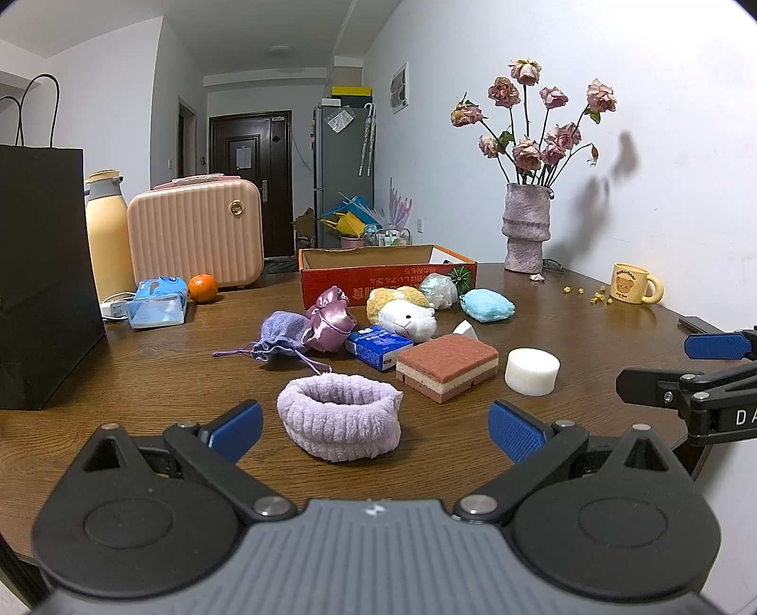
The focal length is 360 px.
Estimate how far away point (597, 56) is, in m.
0.649
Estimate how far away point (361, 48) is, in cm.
296.0
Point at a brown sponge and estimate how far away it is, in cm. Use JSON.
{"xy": [447, 365], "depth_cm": 34.9}
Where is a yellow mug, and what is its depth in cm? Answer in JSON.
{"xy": [631, 282], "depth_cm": 64.1}
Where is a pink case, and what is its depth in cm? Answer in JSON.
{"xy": [197, 232], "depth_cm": 65.4}
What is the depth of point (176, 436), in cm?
8.1
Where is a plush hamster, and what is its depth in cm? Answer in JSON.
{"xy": [402, 314], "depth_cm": 45.7}
